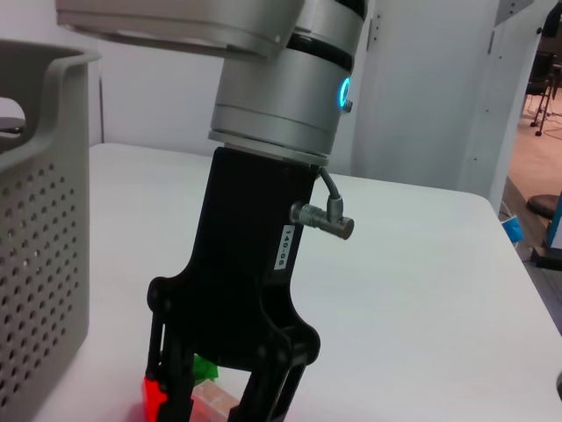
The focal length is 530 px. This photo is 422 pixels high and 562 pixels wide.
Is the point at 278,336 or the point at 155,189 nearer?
the point at 278,336

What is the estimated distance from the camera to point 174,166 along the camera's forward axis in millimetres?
743

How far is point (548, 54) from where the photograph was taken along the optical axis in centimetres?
415.7

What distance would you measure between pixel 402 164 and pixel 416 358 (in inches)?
20.10

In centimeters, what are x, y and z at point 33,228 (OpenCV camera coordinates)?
(-12.0, 0.7, 26.9)

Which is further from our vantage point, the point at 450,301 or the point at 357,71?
the point at 357,71

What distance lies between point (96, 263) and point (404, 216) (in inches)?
14.06

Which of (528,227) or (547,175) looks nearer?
(528,227)

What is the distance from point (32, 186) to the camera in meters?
0.262

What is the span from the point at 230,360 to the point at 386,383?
16.9cm

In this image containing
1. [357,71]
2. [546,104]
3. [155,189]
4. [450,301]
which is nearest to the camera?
[450,301]

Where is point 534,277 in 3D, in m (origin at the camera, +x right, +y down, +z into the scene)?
(1.000, 0.243, 2.089)

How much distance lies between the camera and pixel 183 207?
60.6cm

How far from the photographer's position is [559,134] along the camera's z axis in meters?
4.393

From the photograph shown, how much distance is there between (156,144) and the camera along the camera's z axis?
82.7 centimetres

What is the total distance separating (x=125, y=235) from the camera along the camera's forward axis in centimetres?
52.7

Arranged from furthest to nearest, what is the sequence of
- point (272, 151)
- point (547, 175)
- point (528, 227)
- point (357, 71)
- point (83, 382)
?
point (547, 175) > point (528, 227) > point (357, 71) > point (83, 382) > point (272, 151)

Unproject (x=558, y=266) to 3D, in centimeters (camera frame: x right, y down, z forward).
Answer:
(113.4, 21.0, 217.1)

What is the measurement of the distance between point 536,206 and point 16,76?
9.244ft

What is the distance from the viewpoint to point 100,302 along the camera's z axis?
16.34 inches

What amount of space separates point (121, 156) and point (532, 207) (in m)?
2.507

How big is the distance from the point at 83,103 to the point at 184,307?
0.462 ft

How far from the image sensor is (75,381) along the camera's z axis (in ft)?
1.091
